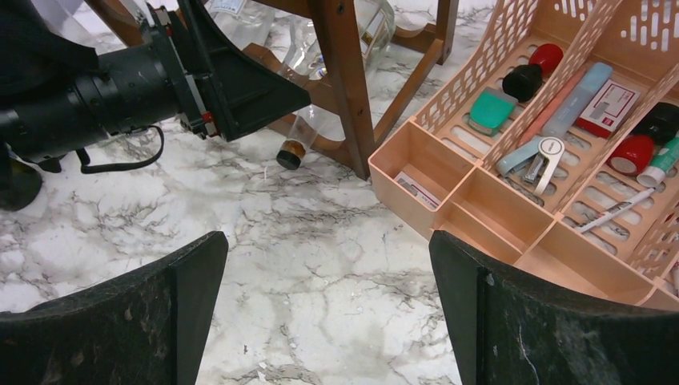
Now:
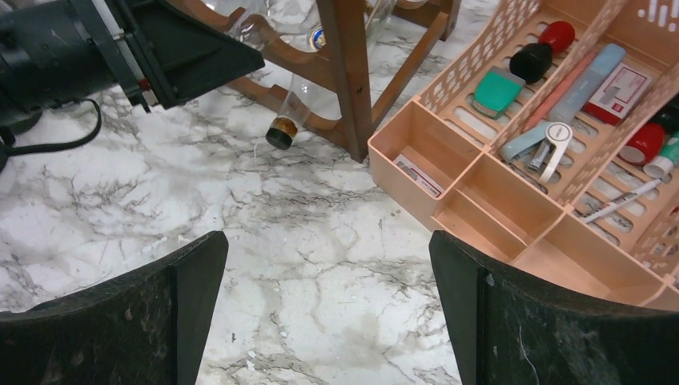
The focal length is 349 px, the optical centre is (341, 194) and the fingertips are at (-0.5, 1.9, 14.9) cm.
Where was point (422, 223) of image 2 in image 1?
[423, 236]
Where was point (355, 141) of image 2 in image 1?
[358, 160]
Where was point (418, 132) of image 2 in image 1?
[417, 151]
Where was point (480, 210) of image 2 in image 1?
[477, 222]
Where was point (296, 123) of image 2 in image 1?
[304, 145]
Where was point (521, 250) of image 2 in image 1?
[517, 258]
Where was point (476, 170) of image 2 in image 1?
[471, 183]
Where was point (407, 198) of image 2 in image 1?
[408, 213]
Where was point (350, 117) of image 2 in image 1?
[353, 137]
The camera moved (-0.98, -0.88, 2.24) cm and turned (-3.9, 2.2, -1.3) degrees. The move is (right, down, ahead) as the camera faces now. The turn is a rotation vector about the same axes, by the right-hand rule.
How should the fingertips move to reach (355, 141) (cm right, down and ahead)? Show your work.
In image 1: (358, 160)
Lens distortion: small
Corrected for the turn = (358, 160) rotated by (3.9, -2.2, 1.3) degrees = (346, 136)
Disparity in x = 346 − 355 = -9 px, too small to triangulate
Depth ≈ 36.4 cm
Right of the camera = (x − centre x) × depth ÷ focal length = (355 − 341) × 36.4 ÷ 349 = 1.5 cm
Down from the camera = (y − centre y) × depth ÷ focal length = (141 − 194) × 36.4 ÷ 349 = -5.5 cm
Offset = (right, down, depth) − fingertips = (1.5, -5.5, 36.4) − (-0.5, 1.9, 14.9) = (2.0, -7.4, 21.5) cm
Would the fingertips close on that exact spot? no
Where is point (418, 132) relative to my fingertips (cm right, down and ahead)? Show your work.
In image 1: (417, 151)
Lens distortion: small
Corrected for the turn = (417, 151) rotated by (3.9, -2.2, 1.3) degrees = (405, 129)
Disparity in x = 405 − 418 = -13 px
Pixels from centre = 405 − 341 = 64 px
Depth = (focal length × move right − pixels from centre × move ahead) ÷ disparity = (349 × (-0.98) − 64 × 2.24) ÷ (-13) = (-342.02 − 143.36) ÷ (-13) = -485.38 ÷ (-13) = 37.3 cm
Right of the camera = (x − centre x) × depth ÷ focal length = (418 − 341) × 37.3 ÷ 349 = 8.2 cm
Down from the camera = (y − centre y) × depth ÷ focal length = (132 − 194) × 37.3 ÷ 349 = -6.6 cm
Offset = (right, down, depth) − fingertips = (8.2, -6.6, 37.3) − (-0.5, 1.9, 14.9) = (8.7, -8.5, 22.4) cm
Would the fingertips close on that exact spot? no
